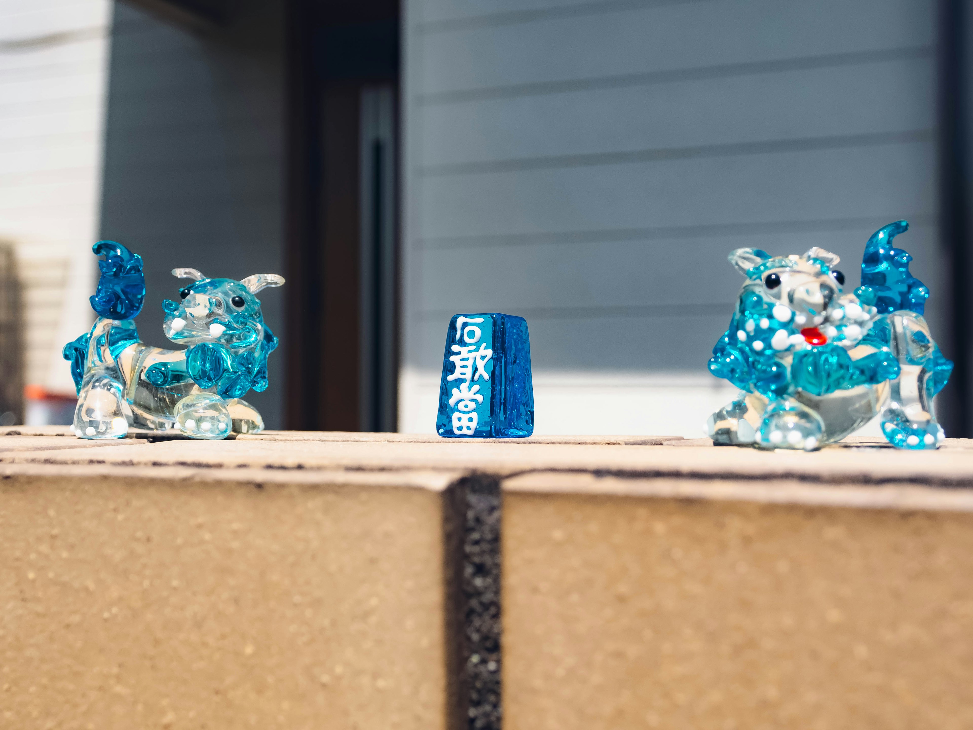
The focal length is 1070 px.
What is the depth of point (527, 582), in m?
0.158
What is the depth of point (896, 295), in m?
0.200
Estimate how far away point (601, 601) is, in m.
0.155
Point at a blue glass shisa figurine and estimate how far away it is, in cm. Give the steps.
Position in the image: (829, 351)
Edge pixels: (710, 369), (930, 336)
Size in the image = √((930 - 710)² + (369 - 336)²) = 222 px
Real size ≈ 4.0 cm
Distance = focal length · real size / size in the image = 1070 · 4.0 / 222 = 19.3 cm
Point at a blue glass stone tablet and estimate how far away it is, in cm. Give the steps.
Position in the image: (486, 379)
Edge pixels: (483, 437), (489, 314)
Size in the image = √((489 - 483)² + (437 - 314)²) = 123 px
Real size ≈ 2.6 cm
Distance = focal length · real size / size in the image = 1070 · 2.6 / 123 = 22.6 cm
